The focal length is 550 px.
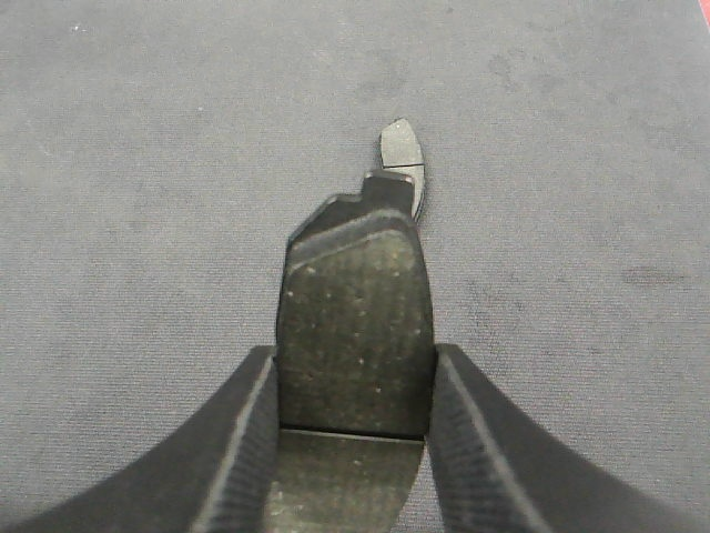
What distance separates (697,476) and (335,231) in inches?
13.27

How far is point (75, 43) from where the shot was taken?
1.806 ft

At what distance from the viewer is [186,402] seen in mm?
385

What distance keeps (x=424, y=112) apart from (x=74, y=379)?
0.348 metres

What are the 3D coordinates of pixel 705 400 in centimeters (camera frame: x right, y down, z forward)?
(22.8, 9.8, 35.9)

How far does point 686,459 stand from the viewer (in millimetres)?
344

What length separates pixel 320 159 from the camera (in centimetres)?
46.7

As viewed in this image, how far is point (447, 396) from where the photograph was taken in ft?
0.355

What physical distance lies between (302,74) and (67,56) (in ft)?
0.776

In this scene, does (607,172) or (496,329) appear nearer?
(496,329)

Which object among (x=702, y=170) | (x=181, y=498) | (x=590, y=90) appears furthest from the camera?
(x=590, y=90)

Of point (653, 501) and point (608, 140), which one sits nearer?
point (653, 501)

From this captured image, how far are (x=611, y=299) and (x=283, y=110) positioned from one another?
311 millimetres

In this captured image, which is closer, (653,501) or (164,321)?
(653,501)

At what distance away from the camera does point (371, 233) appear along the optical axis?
118 millimetres

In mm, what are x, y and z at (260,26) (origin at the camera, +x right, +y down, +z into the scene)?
(-91, -220, 544)

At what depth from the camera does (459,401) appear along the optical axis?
9.8cm

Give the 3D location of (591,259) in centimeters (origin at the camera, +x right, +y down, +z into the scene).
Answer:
(17.6, 0.7, 40.8)

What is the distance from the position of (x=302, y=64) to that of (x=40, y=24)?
282mm

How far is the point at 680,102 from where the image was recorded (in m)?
0.466

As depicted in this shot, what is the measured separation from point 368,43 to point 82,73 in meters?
0.275

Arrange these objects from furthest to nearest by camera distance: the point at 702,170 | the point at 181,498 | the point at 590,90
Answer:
the point at 590,90 > the point at 702,170 > the point at 181,498

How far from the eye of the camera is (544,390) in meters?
0.370
